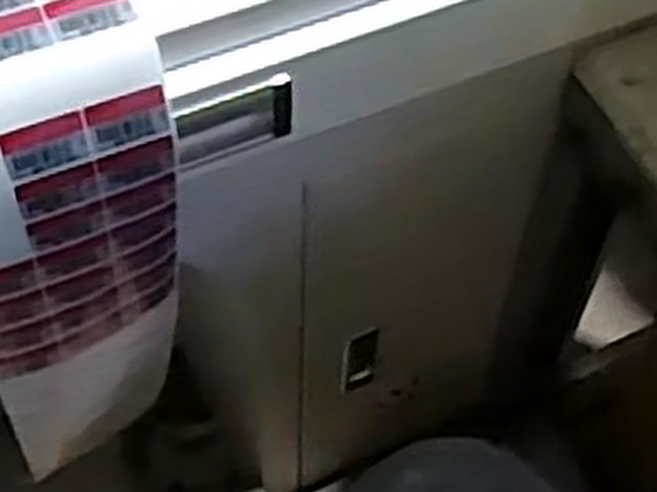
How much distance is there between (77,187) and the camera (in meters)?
0.505

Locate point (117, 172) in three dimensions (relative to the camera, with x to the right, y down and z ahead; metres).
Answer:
(-0.092, -0.032, 0.508)

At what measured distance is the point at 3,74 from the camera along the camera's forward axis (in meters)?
0.466

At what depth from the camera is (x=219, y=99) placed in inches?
20.12

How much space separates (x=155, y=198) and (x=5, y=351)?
0.122 meters

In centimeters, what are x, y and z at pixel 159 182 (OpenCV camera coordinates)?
(-7.7, -2.9, 53.2)

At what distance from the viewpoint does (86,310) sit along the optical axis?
589 millimetres

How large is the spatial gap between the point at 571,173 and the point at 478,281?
0.172 meters

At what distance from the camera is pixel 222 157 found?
0.542 metres

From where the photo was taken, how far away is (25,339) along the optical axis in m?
0.587

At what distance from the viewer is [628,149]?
610 mm

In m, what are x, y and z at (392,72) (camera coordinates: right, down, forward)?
(0.031, -0.083, 0.547)

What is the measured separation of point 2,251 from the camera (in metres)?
0.513

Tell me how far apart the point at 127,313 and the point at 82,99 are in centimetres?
16.6

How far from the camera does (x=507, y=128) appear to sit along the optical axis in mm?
704
